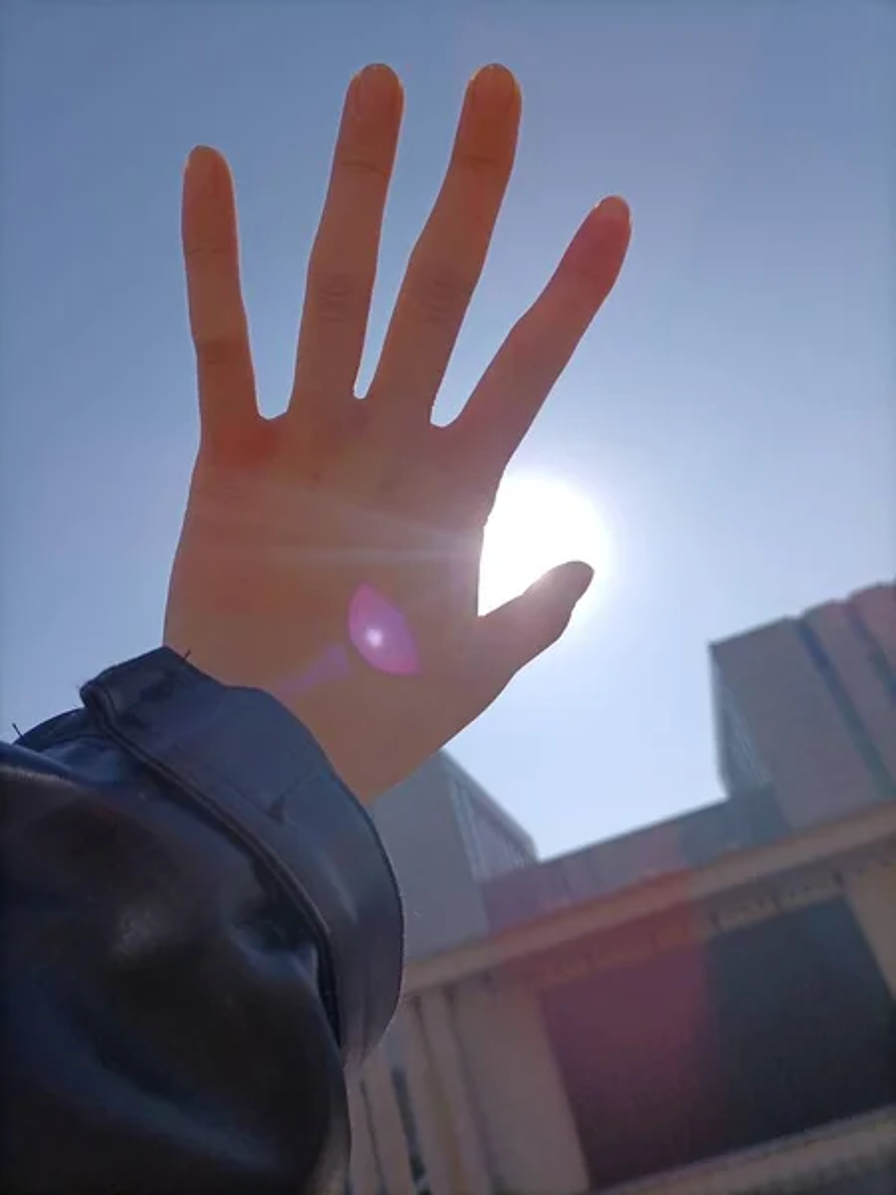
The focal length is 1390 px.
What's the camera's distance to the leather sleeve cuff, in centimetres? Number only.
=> 33
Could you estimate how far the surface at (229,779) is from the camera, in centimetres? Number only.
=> 34
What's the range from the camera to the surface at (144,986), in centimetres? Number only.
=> 30
